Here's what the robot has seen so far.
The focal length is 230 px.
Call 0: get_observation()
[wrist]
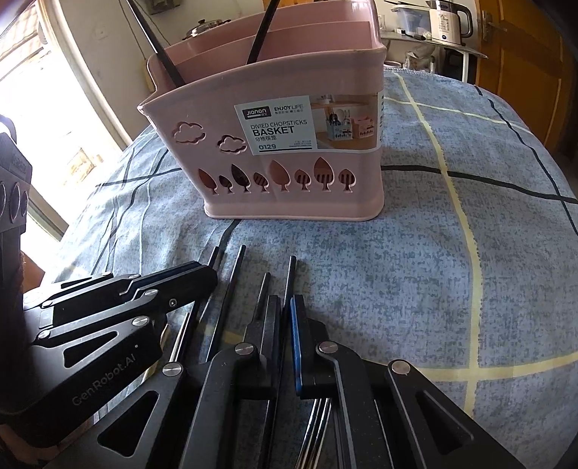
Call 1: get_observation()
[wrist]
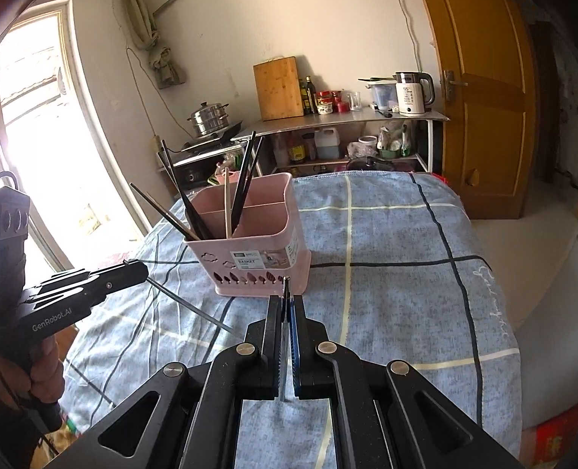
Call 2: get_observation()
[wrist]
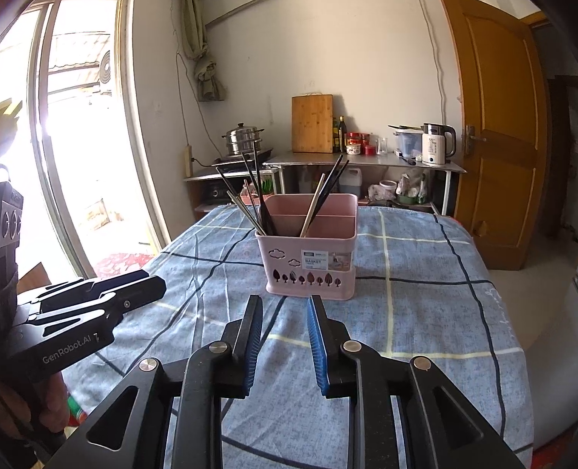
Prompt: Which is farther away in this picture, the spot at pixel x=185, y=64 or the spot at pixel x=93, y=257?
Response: the spot at pixel x=93, y=257

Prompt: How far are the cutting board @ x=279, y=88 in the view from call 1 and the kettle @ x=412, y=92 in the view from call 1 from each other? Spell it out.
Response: eighty-eight centimetres

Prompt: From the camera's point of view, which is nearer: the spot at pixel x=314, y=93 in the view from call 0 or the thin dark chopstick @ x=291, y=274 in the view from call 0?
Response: the spot at pixel x=314, y=93 in the view from call 0

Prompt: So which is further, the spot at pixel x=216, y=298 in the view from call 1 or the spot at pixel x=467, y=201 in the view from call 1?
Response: the spot at pixel x=467, y=201 in the view from call 1

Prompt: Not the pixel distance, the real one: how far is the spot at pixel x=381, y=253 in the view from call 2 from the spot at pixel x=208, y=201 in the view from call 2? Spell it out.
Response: one hundred fifty-six centimetres

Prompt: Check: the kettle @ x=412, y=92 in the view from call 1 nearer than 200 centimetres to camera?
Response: yes

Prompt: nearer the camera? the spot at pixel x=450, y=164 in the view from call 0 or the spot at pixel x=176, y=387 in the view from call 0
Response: the spot at pixel x=176, y=387 in the view from call 0

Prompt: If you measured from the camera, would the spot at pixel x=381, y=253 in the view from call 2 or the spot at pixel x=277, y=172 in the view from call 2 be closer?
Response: the spot at pixel x=381, y=253 in the view from call 2

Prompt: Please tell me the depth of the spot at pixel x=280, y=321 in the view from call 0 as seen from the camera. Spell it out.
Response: ten centimetres

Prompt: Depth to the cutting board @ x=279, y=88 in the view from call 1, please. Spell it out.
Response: one hundred thirty-five centimetres

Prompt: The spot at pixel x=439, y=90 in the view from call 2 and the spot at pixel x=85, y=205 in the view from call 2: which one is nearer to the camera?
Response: the spot at pixel x=439, y=90 in the view from call 2

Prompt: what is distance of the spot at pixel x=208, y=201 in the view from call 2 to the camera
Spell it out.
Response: one hundred seventy-three centimetres

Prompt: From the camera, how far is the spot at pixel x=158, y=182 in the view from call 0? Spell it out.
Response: twenty-four centimetres

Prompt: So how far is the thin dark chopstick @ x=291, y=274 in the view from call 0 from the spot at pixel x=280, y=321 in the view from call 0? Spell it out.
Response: four centimetres

